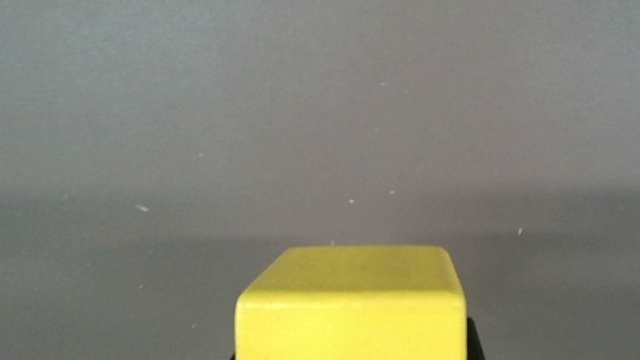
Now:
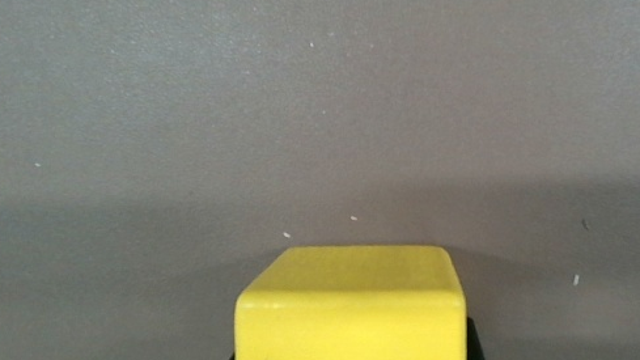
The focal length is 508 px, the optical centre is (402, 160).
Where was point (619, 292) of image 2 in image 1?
[543, 239]
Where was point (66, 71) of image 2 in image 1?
[218, 100]
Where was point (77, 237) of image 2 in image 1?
[221, 201]
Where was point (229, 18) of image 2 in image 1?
[320, 73]
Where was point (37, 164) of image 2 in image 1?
[197, 156]
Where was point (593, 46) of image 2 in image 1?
[533, 97]
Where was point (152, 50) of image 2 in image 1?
[272, 89]
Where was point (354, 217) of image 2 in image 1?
[390, 192]
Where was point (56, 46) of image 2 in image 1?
[213, 85]
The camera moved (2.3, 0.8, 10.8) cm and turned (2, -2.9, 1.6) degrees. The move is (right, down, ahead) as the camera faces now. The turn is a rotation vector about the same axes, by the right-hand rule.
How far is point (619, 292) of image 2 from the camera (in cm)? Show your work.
Same point in image 1: (543, 239)
Lens distortion: small
Without the rotation = (543, 239) rotated by (-2, 2.9, -1.6) degrees = (575, 254)
Shift in x = 575 - 619 = -44 px
Pixels from centre = 575 - 402 = 173 px
Depth = (focal length * move right - pixels from centre * move ahead) / shift = (508 * 2.3 - 173 * 10.8) / (-44) = (1168.4 - 1868.4) / (-44) = -700 / (-44) = 15.9 cm
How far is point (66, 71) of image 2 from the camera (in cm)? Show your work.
Same point in image 1: (218, 100)
Lens distortion: small
Without the rotation = (218, 100) rotated by (-2, 2.9, -1.6) degrees = (246, 123)
Shift in x = 246 - 66 = 180 px
Pixels from centre = 246 - 402 = -156 px
Depth = (focal length * move right - pixels from centre * move ahead) / shift = (508 * 2.3 - (-156) * 10.8) / 180 = (1168.4 - (-1684.8)) / 180 = 2853.2 / 180 = 15.9 cm
